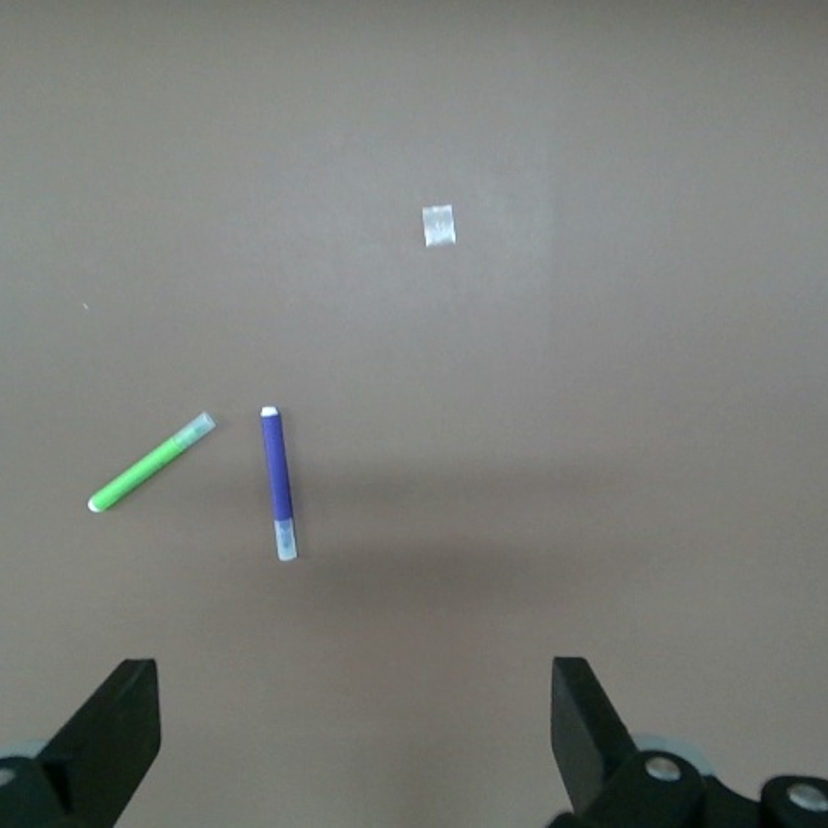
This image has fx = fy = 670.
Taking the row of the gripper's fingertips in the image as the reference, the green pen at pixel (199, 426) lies above it.
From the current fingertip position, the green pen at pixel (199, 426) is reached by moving 15.9 cm left, 2.2 cm up and 40.6 cm forward.
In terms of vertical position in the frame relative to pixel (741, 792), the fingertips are further up.
